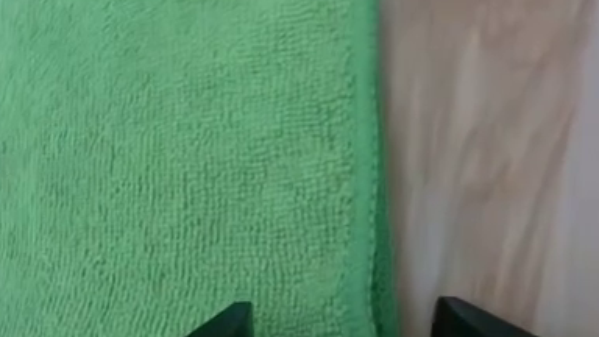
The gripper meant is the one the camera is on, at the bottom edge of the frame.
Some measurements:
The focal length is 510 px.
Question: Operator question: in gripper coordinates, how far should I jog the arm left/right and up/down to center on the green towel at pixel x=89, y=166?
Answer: Left by 6.6cm, up by 2.7cm.

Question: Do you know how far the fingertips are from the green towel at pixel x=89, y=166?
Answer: ~8.0cm.

